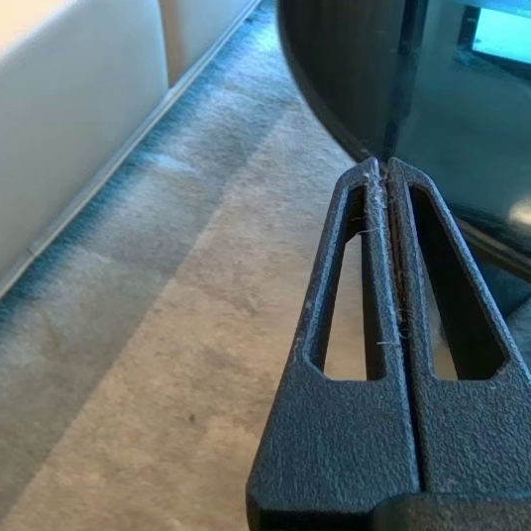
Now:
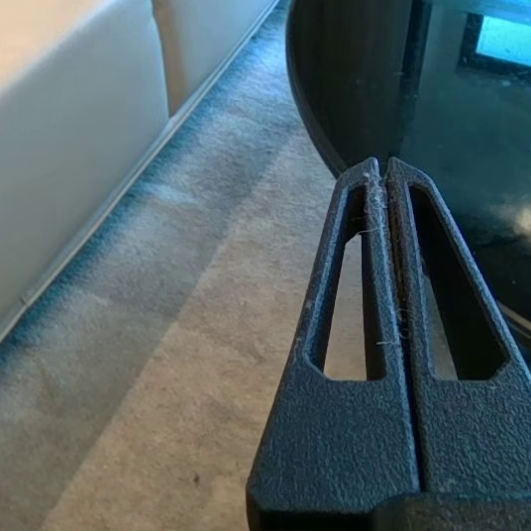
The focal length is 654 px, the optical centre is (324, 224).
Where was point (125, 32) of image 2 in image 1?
[125, 4]
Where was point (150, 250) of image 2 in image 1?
[149, 214]
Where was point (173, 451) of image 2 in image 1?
[171, 393]
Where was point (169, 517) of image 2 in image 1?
[166, 452]
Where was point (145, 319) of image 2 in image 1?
[144, 276]
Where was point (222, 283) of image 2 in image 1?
[218, 244]
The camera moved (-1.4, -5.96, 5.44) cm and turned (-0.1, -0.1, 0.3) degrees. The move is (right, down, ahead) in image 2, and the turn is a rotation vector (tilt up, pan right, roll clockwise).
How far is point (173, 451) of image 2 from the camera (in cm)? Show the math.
Same point in image 1: (171, 393)
Lens distortion: small
Corrected for the turn = (171, 393) rotated by (0.1, 0.1, -0.3) degrees = (173, 393)
Parallax in y = 393 - 451 = -58 px
Pixels from centre = 393 - 224 = 169 px
Depth = (focal length × move down - pixels from centre × move ahead) / parallax = (654 × (-5.96) - 169 × 5.44) / (-58) = (-3897.84 - 919.36) / (-58) = -4817.2 / (-58) = 83.1 cm
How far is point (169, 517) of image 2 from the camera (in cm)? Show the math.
Same point in image 1: (166, 452)
Lens distortion: small
Corrected for the turn = (166, 452) rotated by (0.1, 0.1, -0.3) degrees = (168, 451)
Parallax in y = 451 - 517 = -66 px
Pixels from centre = 451 - 224 = 227 px
Depth = (focal length × move down - pixels from centre × move ahead) / parallax = (654 × (-5.96) - 227 × 5.44) / (-66) = (-3897.84 - 1234.88) / (-66) = -5132.72 / (-66) = 77.8 cm
